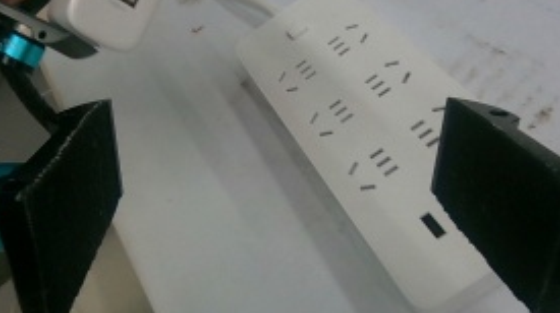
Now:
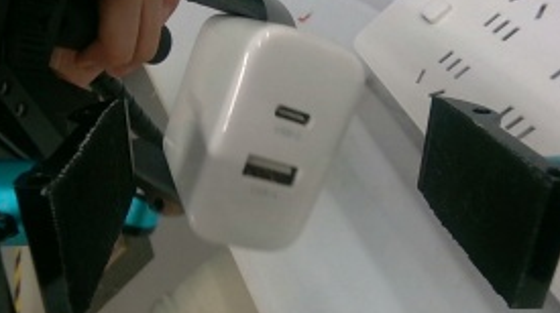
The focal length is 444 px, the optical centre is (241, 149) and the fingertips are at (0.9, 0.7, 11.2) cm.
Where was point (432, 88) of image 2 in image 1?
[289, 85]
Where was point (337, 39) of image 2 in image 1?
[221, 49]
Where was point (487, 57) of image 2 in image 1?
[328, 66]
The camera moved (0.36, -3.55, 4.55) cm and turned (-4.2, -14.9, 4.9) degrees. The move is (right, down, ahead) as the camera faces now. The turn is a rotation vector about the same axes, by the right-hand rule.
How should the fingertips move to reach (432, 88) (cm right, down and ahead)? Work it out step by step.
In image 1: (289, 85)
Lens distortion: small
Corrected for the turn = (289, 85) rotated by (4.2, 14.9, -4.9) degrees = (406, 37)
Parallax in y = 37 - 88 = -51 px
Pixels from centre = 37 - 149 = -112 px
Depth = (focal length · move down - pixels from centre · move ahead) / parallax = (444 · (-3.55) - (-112) · 4.55) / (-51) = (-1576.2 - (-509.6)) / (-51) = -1066.6 / (-51) = 20.9 cm
Right of the camera = (x - centre x) · depth / focal length = (432 - 241) · 20.9 / 444 = 9.0 cm
Down from the camera = (y - centre y) · depth / focal length = (88 - 149) · 20.9 / 444 = -2.9 cm
Offset = (right, down, depth) - fingertips = (9.0, -2.9, 20.9) - (0.9, 0.7, 11.2) = (8.1, -3.6, 9.7) cm
Between the fingers? no
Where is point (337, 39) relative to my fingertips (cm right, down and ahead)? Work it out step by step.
In image 1: (221, 49)
Lens distortion: small
Corrected for the turn = (221, 49) rotated by (4.2, 14.9, -4.9) degrees = (328, 9)
Parallax in y = 9 - 39 = -30 px
Pixels from centre = 9 - 149 = -140 px
Depth = (focal length · move down - pixels from centre · move ahead) / parallax = (444 · (-3.55) - (-140) · 4.55) / (-30) = (-1576.2 - (-637)) / (-30) = -939.2 / (-30) = 31.3 cm
Right of the camera = (x - centre x) · depth / focal length = (337 - 241) · 31.3 / 444 = 6.8 cm
Down from the camera = (y - centre y) · depth / focal length = (39 - 149) · 31.3 / 444 = -7.8 cm
Offset = (right, down, depth) - fingertips = (6.8, -7.8, 31.3) - (0.9, 0.7, 11.2) = (5.9, -8.5, 20.1) cm
Between the fingers? no
